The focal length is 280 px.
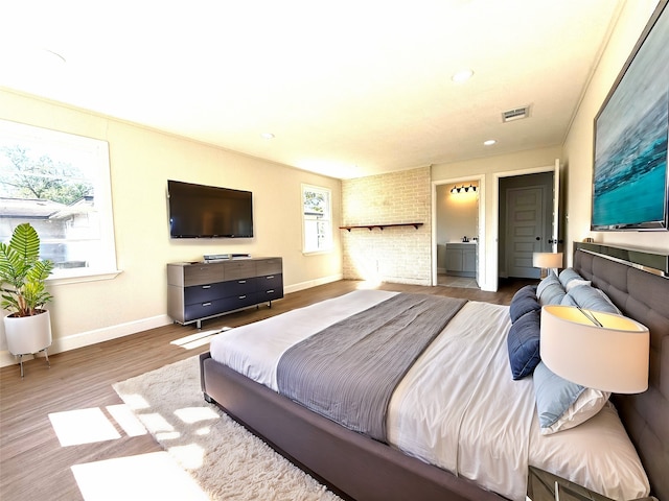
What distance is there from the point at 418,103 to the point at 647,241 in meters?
2.44

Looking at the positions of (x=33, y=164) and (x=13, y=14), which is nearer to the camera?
(x=13, y=14)

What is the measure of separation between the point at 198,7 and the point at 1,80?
2258 mm

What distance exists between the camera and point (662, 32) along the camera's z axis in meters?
1.08

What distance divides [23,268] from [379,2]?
367 centimetres

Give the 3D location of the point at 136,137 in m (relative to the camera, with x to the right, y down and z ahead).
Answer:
(-2.50, -1.43, 3.54)

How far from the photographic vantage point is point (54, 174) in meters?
3.02

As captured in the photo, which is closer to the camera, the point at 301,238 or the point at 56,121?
the point at 56,121

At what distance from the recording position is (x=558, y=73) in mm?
2543

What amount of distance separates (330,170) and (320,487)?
18.5 ft

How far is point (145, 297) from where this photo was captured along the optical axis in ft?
12.1

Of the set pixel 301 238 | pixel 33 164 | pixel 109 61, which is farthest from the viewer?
pixel 301 238

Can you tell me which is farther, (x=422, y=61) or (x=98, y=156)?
(x=98, y=156)

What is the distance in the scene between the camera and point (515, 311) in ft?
6.03

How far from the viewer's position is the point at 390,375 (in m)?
1.34

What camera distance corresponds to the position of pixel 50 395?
2.21 m

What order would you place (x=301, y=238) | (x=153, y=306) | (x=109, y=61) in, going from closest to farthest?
(x=109, y=61) < (x=153, y=306) < (x=301, y=238)

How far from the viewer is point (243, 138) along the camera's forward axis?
4055 mm

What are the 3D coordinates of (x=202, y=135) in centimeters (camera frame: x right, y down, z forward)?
(-184, -161, 392)

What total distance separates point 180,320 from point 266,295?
1.31m

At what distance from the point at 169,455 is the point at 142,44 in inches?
109

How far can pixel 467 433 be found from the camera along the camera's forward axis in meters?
1.01

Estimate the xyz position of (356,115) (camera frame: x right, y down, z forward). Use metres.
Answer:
(0.27, -1.61, 3.34)
